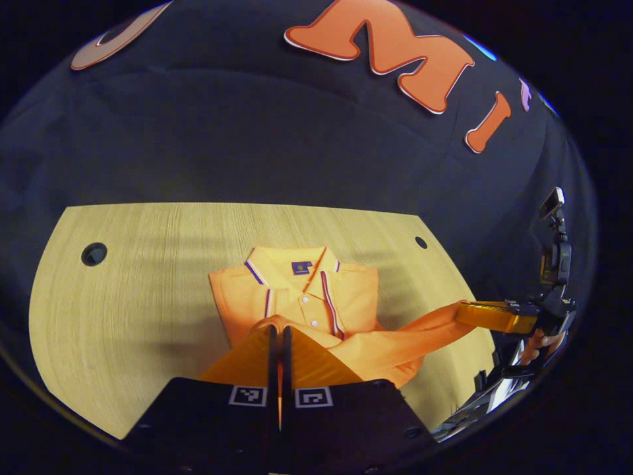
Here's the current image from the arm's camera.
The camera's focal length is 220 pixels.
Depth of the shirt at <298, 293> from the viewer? ~0.338 m.
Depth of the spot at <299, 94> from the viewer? ~0.259 m.
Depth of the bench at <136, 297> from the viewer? ~0.213 m.
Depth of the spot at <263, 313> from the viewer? ~0.287 m.
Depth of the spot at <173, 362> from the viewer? ~0.178 m.
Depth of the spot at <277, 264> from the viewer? ~0.369 m.
